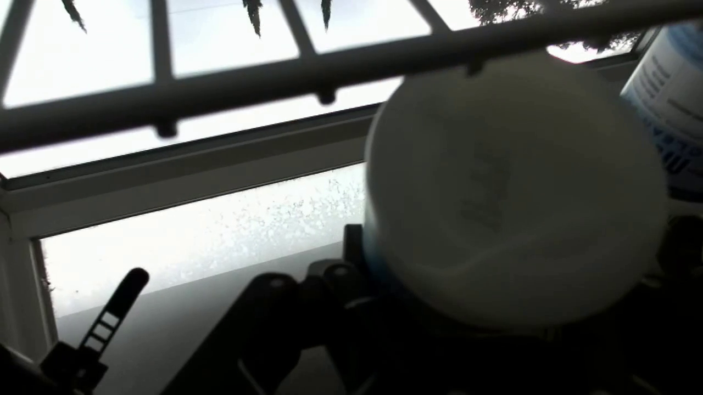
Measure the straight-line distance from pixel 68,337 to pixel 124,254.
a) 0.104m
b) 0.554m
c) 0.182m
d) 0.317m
a
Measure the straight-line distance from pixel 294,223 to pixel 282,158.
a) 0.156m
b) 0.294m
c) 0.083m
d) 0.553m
c
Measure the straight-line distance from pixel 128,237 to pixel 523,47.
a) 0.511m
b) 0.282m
a
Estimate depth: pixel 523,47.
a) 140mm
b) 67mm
b
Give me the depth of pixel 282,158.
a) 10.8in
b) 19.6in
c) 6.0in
b
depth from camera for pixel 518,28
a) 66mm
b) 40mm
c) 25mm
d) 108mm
a
